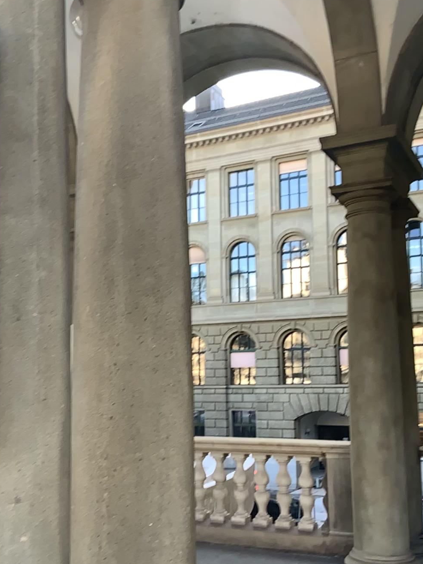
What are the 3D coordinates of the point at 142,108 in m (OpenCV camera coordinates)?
(-0.23, -0.58, 2.30)

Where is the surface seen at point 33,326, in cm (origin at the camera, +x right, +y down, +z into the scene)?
(-43, 11, 165)

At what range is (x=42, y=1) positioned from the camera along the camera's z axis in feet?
5.84

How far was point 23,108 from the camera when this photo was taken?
5.53ft

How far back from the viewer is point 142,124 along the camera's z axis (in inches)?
90.1

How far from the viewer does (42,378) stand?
1676 mm

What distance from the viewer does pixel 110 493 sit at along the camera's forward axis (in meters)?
2.05

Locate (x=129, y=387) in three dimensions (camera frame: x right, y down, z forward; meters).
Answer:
(-0.26, 0.33, 2.13)

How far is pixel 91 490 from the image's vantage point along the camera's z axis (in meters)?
2.03

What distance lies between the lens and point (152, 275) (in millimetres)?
2219

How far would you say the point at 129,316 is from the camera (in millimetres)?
2159

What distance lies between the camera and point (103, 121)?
7.39 feet
